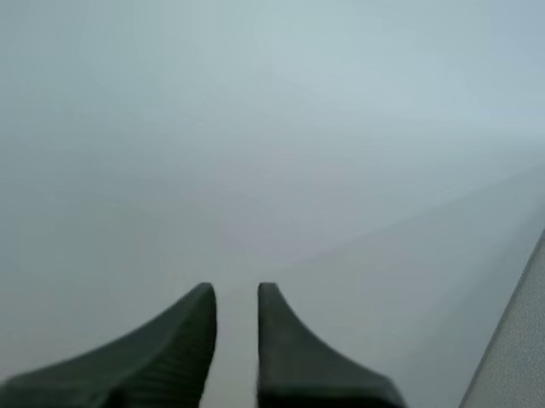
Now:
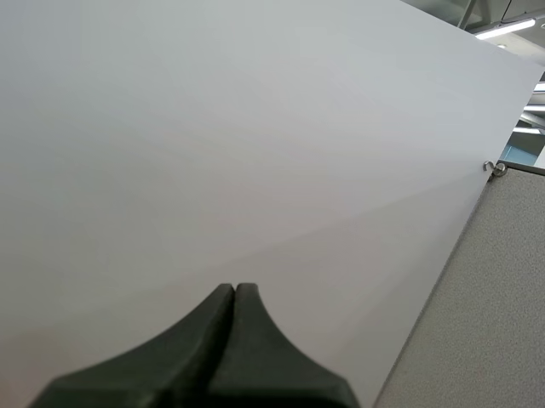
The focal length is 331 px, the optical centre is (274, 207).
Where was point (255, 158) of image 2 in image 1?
[294, 155]
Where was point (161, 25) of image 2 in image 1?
[185, 12]
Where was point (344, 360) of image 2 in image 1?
[406, 387]
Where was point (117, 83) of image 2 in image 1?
[140, 81]
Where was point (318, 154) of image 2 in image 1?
[367, 146]
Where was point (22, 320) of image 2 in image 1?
[51, 345]
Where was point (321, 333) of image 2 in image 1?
[378, 355]
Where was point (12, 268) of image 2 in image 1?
[39, 289]
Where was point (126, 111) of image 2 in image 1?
[151, 111]
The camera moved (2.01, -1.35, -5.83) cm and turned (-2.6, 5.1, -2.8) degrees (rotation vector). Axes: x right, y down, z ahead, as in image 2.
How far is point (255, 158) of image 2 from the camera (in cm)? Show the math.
Same point in image 1: (294, 155)
Lens distortion: small
Corrected for the turn = (294, 155) rotated by (2.6, -5.1, 2.8) degrees = (267, 140)
Disparity in y = 140 − 158 = -18 px
Pixels from centre = 140 − 207 = -67 px
Depth = (focal length × move down − pixels from centre × move ahead) / disparity = (331 × (-1.35) − (-67) × (-5.83)) / (-18) = (-446.85 − 390.61) / (-18) = -837.46 / (-18) = 46.5 cm
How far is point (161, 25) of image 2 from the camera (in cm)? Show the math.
Same point in image 1: (185, 12)
Lens distortion: small
Corrected for the turn = (185, 12) rotated by (2.6, -5.1, 2.8) degrees = (160, -20)
Disparity in y = -20 − 25 = -45 px
Pixels from centre = -20 − 207 = -227 px
Depth = (focal length × move down − pixels from centre × move ahead) / disparity = (331 × (-1.35) − (-227) × (-5.83)) / (-45) = (-446.85 − 1323.41) / (-45) = -1770.26 / (-45) = 39.3 cm
